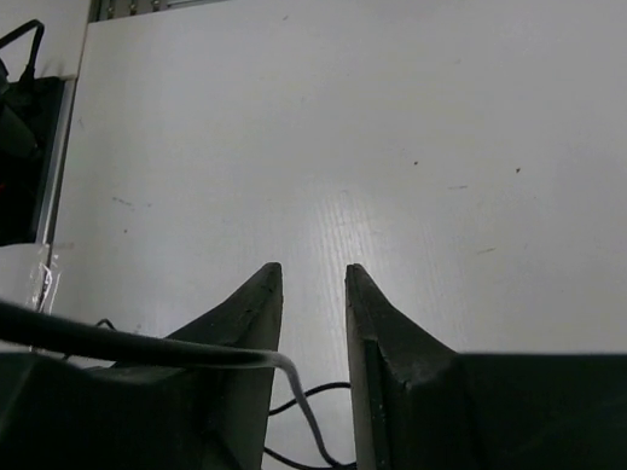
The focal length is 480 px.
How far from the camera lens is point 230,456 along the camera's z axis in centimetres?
8.1

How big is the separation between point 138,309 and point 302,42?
0.33 meters

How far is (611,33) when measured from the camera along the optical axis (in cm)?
47.9

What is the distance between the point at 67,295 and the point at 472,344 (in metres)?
0.34

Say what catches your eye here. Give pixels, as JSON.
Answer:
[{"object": "cable", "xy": [318, 446]}]

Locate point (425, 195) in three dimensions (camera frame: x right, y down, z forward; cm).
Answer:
(10.1, -3.6, 42.2)

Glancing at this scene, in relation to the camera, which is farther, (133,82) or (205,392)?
(133,82)

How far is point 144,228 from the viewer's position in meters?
0.44

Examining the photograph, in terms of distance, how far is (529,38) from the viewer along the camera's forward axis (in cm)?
48.8

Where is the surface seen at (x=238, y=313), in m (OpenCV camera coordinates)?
(-0.016, 0.016, 0.101)

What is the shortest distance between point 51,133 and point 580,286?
517 millimetres

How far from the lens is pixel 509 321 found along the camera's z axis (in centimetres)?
36.7

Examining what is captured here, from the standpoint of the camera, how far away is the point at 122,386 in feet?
0.15

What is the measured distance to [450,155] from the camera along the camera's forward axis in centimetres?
43.7

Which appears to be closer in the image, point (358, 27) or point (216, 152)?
point (216, 152)

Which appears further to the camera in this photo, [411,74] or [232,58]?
[232,58]

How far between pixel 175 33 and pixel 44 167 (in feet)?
0.69

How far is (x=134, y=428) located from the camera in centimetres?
5.0
